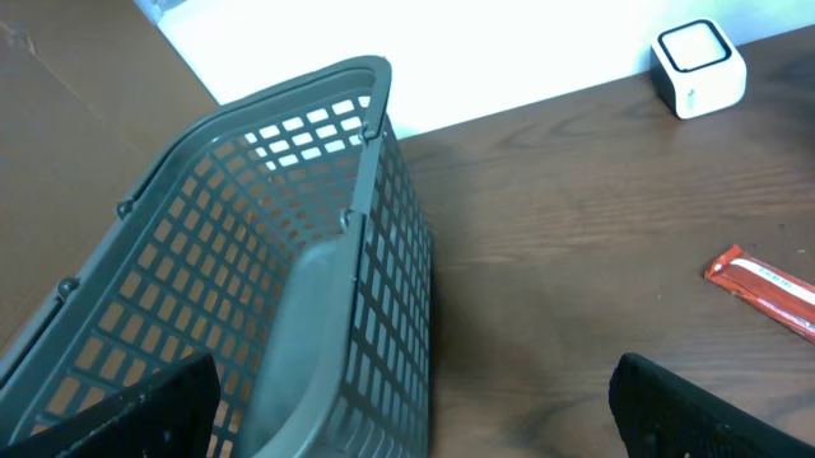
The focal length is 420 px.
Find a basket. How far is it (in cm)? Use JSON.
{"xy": [278, 180], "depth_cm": 58.7}
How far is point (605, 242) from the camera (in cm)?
51.0
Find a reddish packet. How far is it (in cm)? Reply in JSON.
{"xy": [768, 288], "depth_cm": 38.8}
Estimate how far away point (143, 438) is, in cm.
7.1
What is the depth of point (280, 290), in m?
0.63
